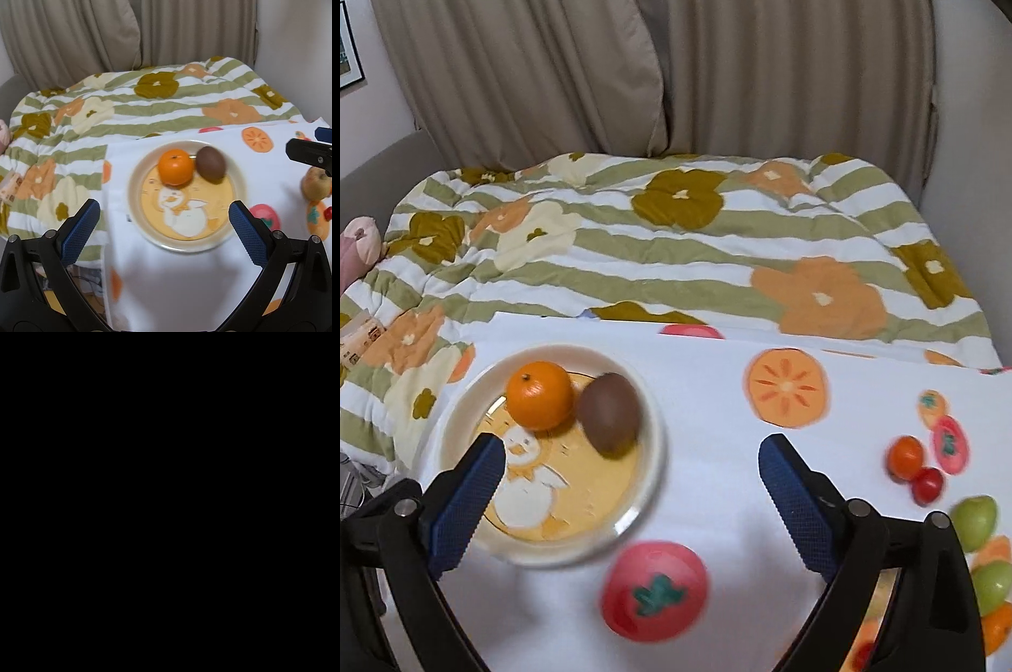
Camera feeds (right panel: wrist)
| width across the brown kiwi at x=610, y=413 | 5 centimetres |
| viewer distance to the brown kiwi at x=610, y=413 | 25 centimetres |
